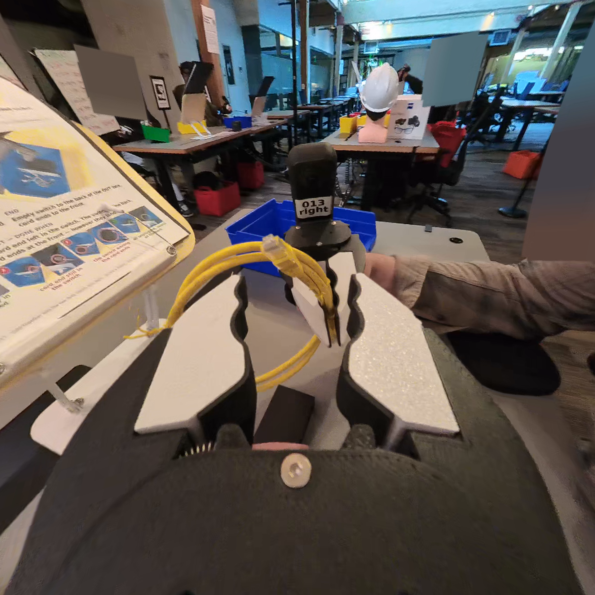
Q1. What's the as-the-crow-flies distance from the spot at pixel <129, 130> to the spot at pixel <476, 159>, in cm?
A1. 521 cm

Q2. What's the as-the-crow-flies distance from the spot at pixel <372, 221> to the spot at pixel <35, 109>, in cm?
A2. 58 cm

Q3. What's the as-the-crow-flies distance from the spot at pixel <290, 322> to the spot at pixel <237, 204>, in cm?
A3. 280 cm

Q4. What depth does the camera see the spot at pixel <566, 457> at, in cm?
A4. 29 cm

